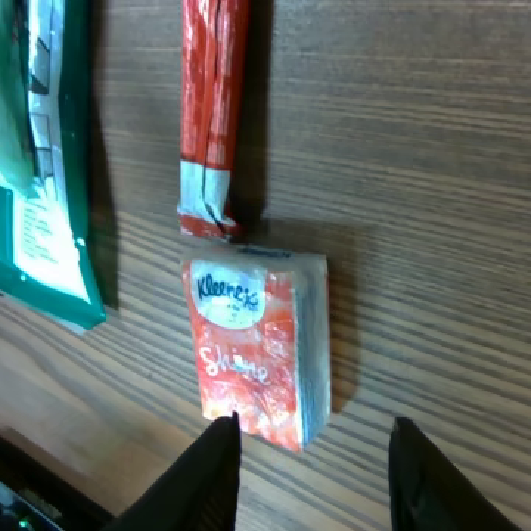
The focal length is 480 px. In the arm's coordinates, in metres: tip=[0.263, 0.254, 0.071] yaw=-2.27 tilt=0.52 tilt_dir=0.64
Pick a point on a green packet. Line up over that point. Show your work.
Green packet: at (18, 235)
Where the gripper would land: (433, 301)
Gap right in the image ≈ -0.227 m
Gap up in the image ≈ -0.004 m
Image right, in the arm's axes = (cos(yaw), sin(yaw)) = (cos(-2.27), sin(-2.27)) = (-0.644, -0.765)
Image up, in the arm's axes = (-sin(yaw), cos(yaw)) = (0.765, -0.644)
Move = gap right · image right + gap up · image up = -0.227 · (-0.644, -0.765) + (-0.004) · (0.765, -0.644) = (0.143, 0.176) m
Goal = tip + move = (0.263, 0.254) + (0.143, 0.176) = (0.406, 0.430) m
Length of the move = √(0.143² + 0.176²) = 0.227 m
Lined up before moving (within 0.02 m)? 0.227 ≥ 0.02, so no
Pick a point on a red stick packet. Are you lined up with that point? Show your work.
Red stick packet: at (202, 171)
Where the gripper would land: (433, 301)
Gap right in the image ≈ -0.085 m
Gap up in the image ≈ 0.040 m
Image right, in the arm's axes = (cos(yaw), sin(yaw)) = (cos(-2.27), sin(-2.27)) = (-0.644, -0.765)
Image up, in the arm's axes = (-sin(yaw), cos(yaw)) = (0.765, -0.644)
Move = gap right · image right + gap up · image up = -0.085 · (-0.644, -0.765) + 0.040 · (0.765, -0.644) = (0.085, 0.039) m
Goal = tip + move = (0.263, 0.254) + (0.085, 0.039) = (0.348, 0.293) m
Length of the move = √(0.085² + 0.039²) = 0.094 m
Lined up (within 0.02 m)? 0.094 ≥ 0.02, so no
